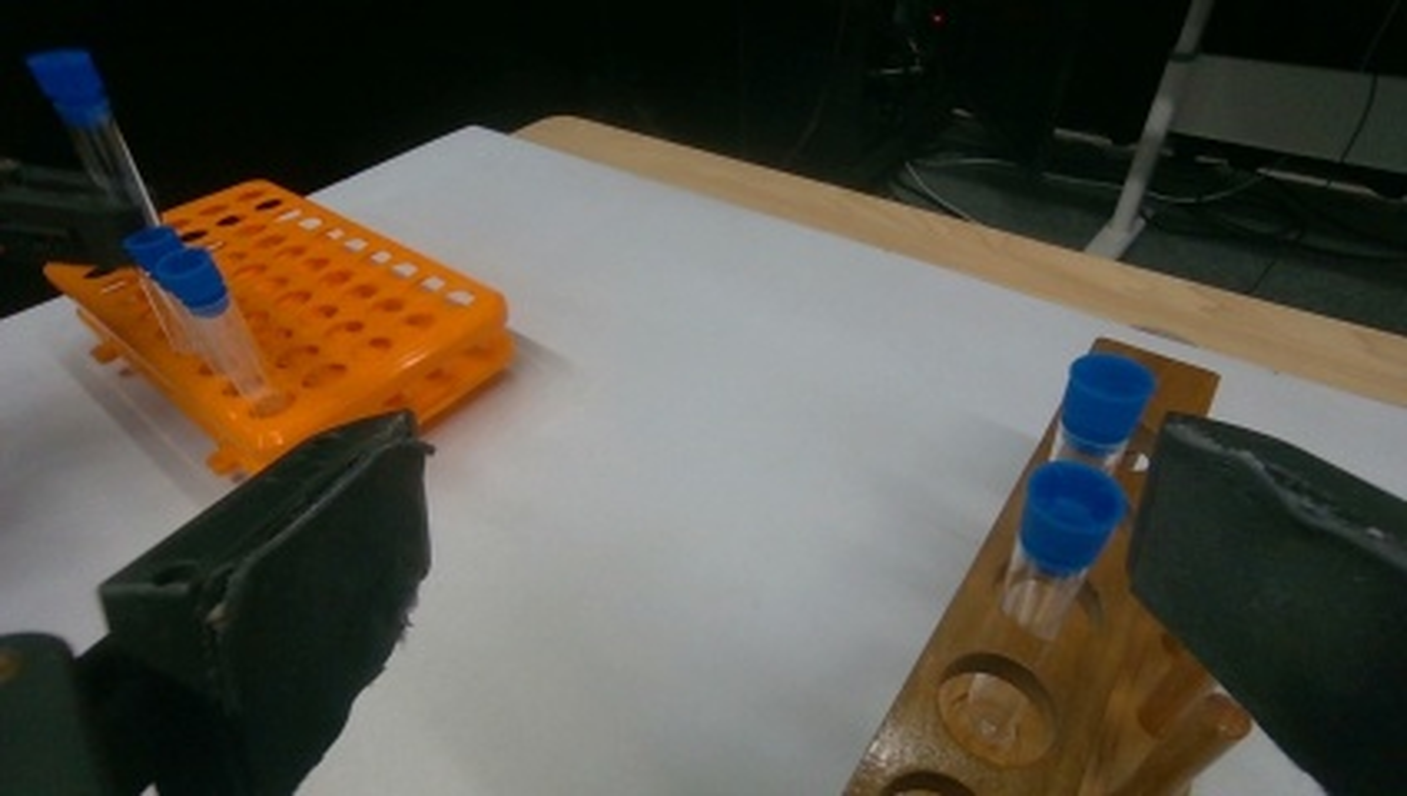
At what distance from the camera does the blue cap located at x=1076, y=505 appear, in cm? 13
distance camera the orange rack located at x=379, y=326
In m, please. 0.32
